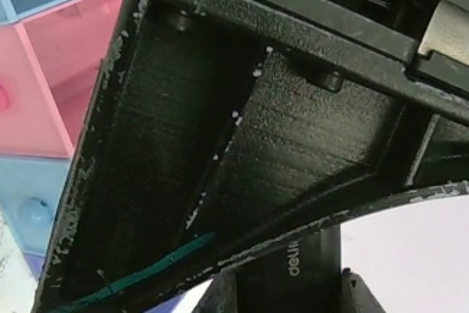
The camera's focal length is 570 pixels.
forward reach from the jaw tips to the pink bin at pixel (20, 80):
15.7 cm
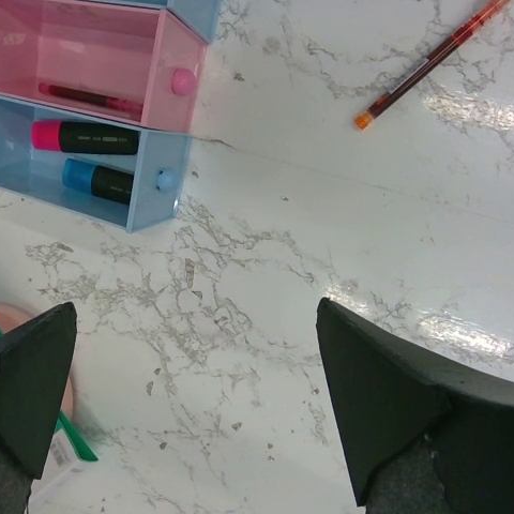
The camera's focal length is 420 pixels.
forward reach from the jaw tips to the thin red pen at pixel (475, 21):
20.4 cm
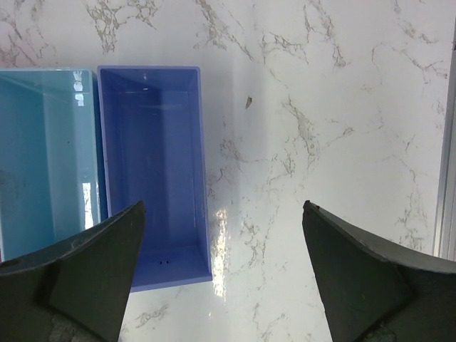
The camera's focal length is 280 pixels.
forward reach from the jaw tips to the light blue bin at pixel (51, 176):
9.2 cm
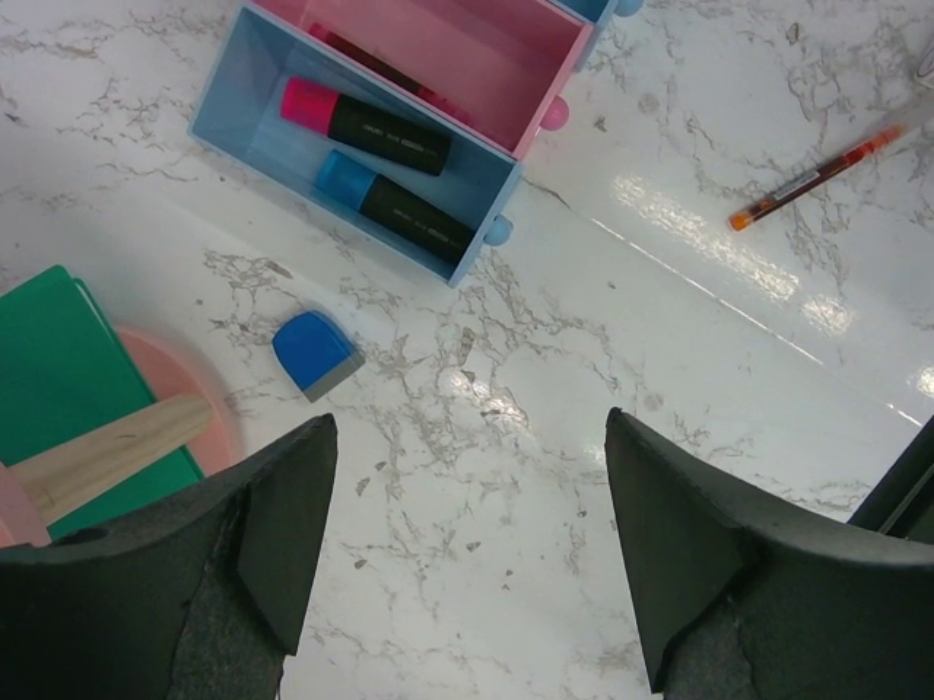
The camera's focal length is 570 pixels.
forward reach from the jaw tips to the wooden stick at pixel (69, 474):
4.0 cm
